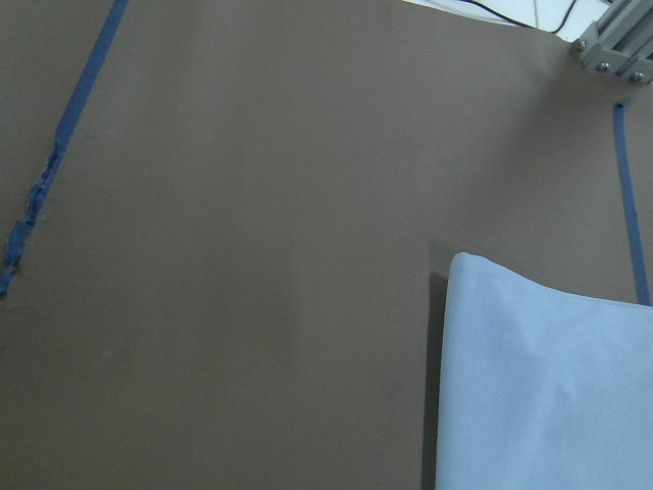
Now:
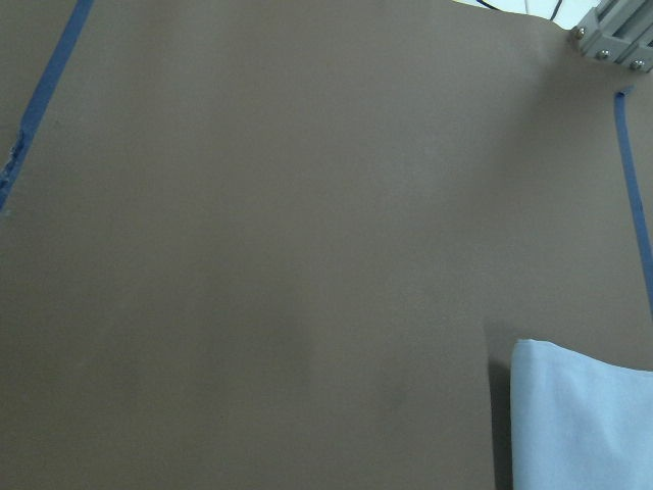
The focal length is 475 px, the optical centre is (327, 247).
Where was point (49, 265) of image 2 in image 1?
[80, 265]
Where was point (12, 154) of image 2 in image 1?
[47, 164]
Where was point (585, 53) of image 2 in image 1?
[585, 65]
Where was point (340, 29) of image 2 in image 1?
[348, 44]
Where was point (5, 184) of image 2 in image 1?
[41, 190]
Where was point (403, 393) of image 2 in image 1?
[399, 387]
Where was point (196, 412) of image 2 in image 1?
[209, 399]
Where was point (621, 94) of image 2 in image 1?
[620, 105]
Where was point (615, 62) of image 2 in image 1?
[616, 74]
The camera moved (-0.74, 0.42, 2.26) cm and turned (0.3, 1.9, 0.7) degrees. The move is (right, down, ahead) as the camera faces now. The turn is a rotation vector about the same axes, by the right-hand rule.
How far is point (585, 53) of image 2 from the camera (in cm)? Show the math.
In image 1: (585, 65)
Lens distortion: small
With the camera's turn undone = (585, 65) rotated by (-0.3, -1.9, -0.7) degrees = (562, 68)
Disparity in x = 562 - 585 = -23 px
Pixels from centre = 562 - 327 = 235 px
Depth = (focal length · move right - pixels from centre · move ahead) / disparity = (475 · (-0.74) - 235 · 2.26) / (-23) = (-351.5 - 531.1) / (-23) = -882.6 / (-23) = 38.4 cm
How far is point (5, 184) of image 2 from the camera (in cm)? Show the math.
In image 1: (41, 190)
Lens distortion: small
With the camera's turn undone = (41, 190) rotated by (-0.3, -1.9, -0.7) degrees = (19, 195)
Disparity in x = 19 - 5 = 14 px
Pixels from centre = 19 - 327 = -308 px
Depth = (focal length · move right - pixels from centre · move ahead) / disparity = (475 · (-0.74) - (-308) · 2.26) / 14 = (-351.5 - (-696.08)) / 14 = 344.58 / 14 = 24.6 cm
